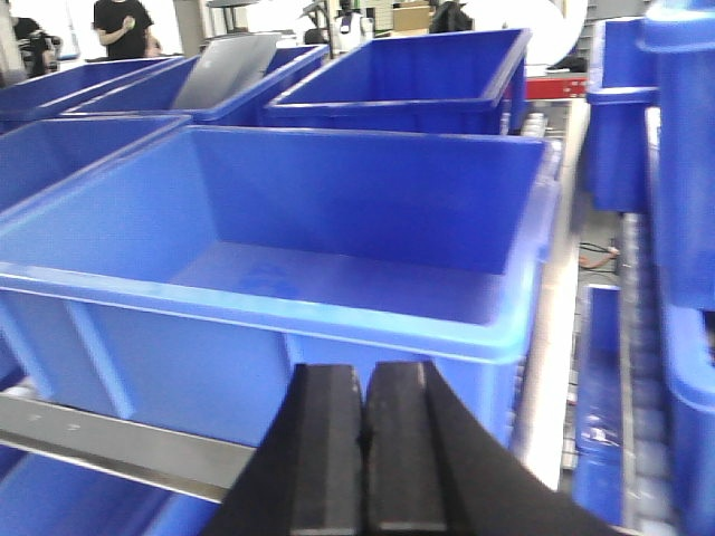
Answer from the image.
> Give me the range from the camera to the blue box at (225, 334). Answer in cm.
38.8 cm
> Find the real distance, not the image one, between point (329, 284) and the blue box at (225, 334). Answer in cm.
27.8 cm
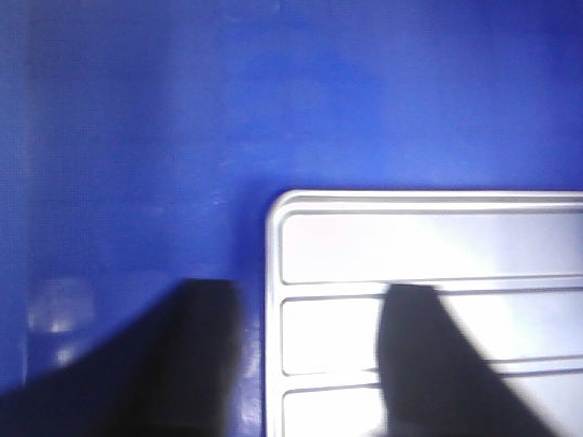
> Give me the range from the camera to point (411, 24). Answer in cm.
29.4 cm
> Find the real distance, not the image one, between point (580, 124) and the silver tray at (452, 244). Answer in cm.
10.1 cm
